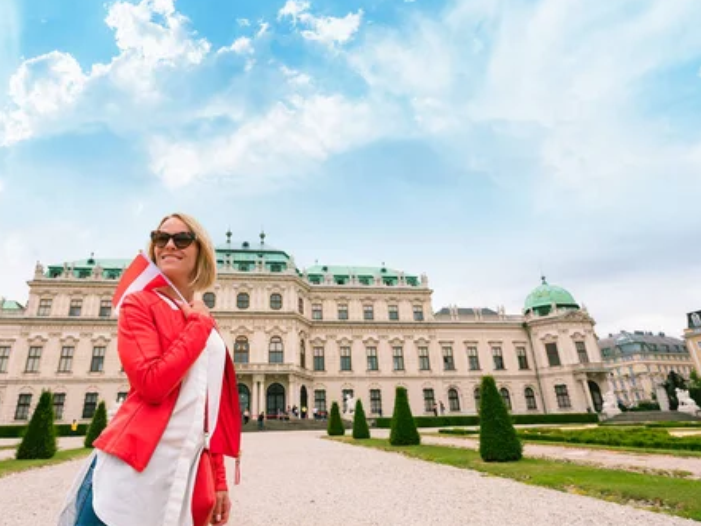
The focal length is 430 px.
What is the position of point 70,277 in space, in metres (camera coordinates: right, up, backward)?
(-25.99, -1.41, -38.12)

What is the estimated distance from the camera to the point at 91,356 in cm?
3612

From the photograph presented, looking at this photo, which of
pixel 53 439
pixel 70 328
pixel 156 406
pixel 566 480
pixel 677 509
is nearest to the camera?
pixel 156 406

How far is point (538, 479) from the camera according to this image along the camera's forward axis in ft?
28.5

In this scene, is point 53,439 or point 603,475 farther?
point 53,439

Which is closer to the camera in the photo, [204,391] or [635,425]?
[204,391]

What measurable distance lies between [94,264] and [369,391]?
29835 millimetres

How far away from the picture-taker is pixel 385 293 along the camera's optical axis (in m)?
45.5

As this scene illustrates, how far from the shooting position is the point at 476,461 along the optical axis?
11.8 metres

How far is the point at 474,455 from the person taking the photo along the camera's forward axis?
13386mm

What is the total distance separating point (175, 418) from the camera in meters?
1.80

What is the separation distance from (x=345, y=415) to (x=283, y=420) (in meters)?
5.65

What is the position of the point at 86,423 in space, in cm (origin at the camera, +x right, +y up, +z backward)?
(-2144, -1307, -3360)

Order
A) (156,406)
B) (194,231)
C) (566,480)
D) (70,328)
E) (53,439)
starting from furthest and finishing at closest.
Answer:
(70,328) > (53,439) > (566,480) > (194,231) > (156,406)

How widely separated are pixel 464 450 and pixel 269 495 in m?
8.93

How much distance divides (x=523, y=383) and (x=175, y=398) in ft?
153

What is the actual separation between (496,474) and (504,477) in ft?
1.18

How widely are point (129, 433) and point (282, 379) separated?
36909mm

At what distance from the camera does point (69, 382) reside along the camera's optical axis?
114 ft

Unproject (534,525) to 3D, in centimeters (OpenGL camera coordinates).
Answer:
(230, -332, -575)

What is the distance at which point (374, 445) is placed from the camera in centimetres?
1791

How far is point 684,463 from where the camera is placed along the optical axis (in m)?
11.0

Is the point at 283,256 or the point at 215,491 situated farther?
the point at 283,256
